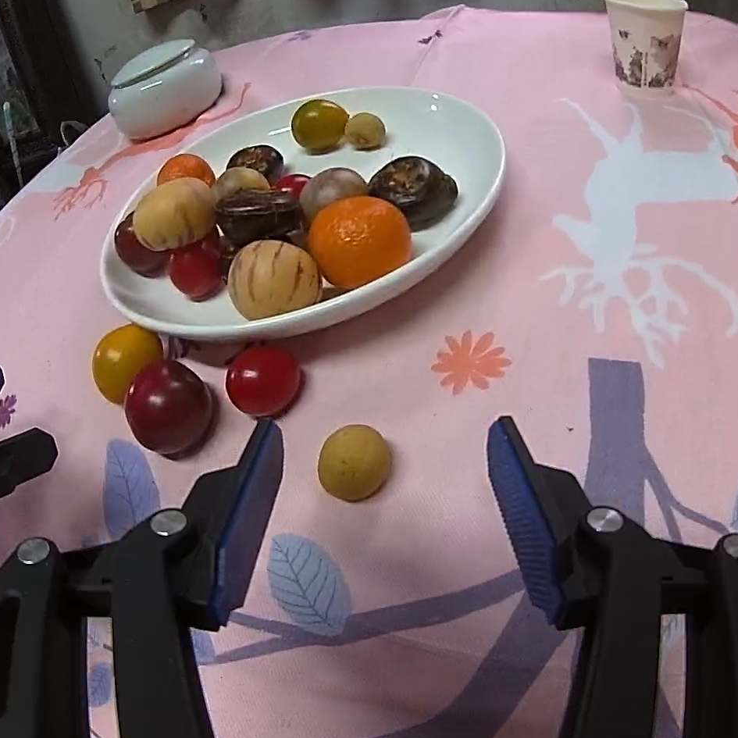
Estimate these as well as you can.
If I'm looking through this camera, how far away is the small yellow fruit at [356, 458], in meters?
about 0.162 m

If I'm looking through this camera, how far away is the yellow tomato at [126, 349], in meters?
about 0.204 m

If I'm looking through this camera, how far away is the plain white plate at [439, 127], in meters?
about 0.311 m

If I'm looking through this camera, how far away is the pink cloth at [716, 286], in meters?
about 0.192 m

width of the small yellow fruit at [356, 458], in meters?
about 0.026 m

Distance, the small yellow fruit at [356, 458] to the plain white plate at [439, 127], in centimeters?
about 23.5 cm

